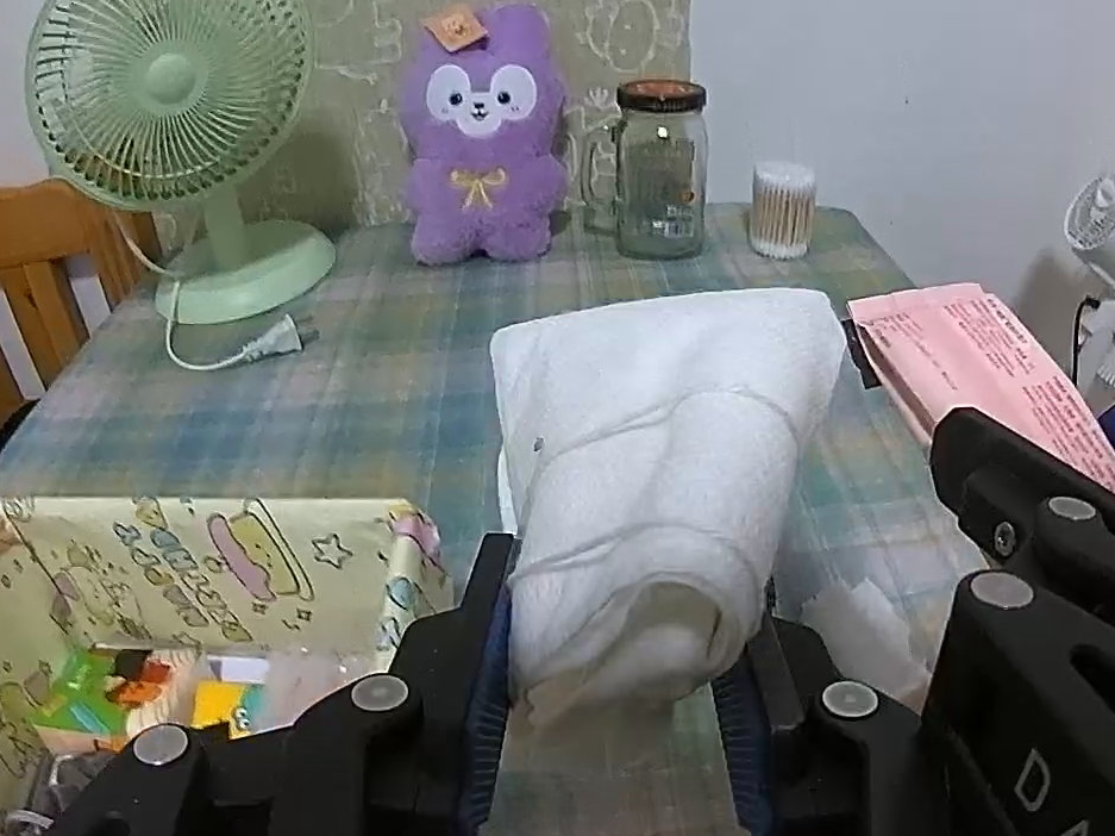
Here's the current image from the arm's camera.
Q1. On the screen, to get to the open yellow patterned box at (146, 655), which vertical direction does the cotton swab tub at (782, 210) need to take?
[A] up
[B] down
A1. B

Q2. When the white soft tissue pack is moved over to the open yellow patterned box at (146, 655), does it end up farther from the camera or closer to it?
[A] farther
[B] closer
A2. A

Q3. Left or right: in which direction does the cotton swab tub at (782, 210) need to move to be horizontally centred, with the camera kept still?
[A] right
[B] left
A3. B

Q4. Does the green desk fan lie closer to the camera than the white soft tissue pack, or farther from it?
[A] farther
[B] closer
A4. A

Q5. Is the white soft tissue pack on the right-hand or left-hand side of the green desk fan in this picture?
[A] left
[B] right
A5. B

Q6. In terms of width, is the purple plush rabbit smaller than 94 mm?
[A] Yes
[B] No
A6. B

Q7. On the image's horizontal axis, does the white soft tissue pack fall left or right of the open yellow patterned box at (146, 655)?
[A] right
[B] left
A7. A

